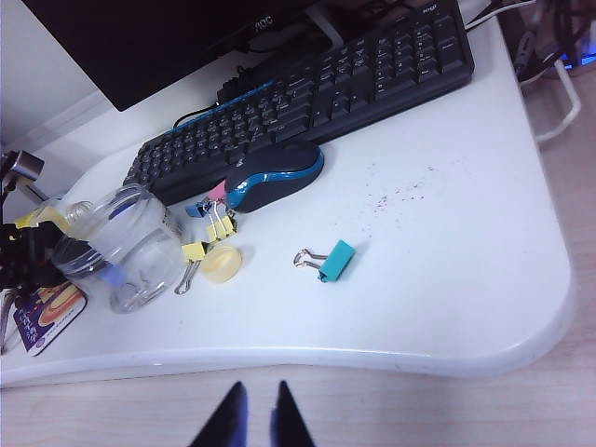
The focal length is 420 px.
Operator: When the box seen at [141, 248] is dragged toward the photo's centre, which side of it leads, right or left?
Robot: Right.
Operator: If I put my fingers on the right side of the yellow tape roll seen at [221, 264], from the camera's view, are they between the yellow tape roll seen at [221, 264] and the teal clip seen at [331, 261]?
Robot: Yes.
